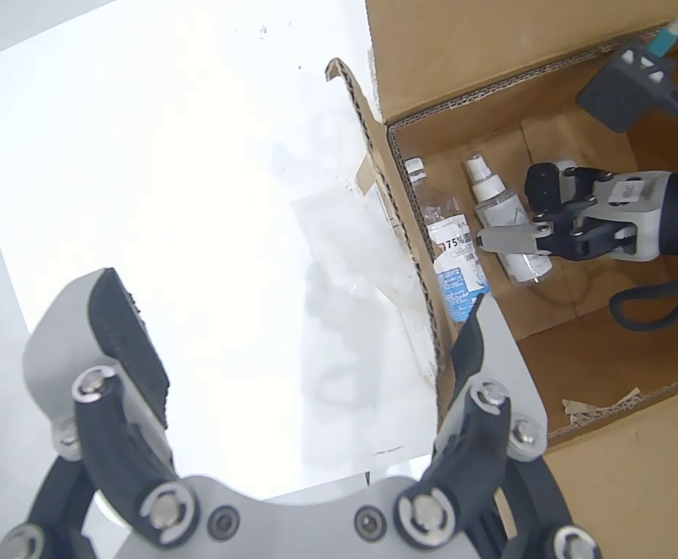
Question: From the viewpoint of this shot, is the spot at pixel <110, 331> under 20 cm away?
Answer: Yes

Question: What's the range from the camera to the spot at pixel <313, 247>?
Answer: About 38.2 cm

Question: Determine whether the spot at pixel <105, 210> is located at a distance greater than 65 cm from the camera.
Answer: No

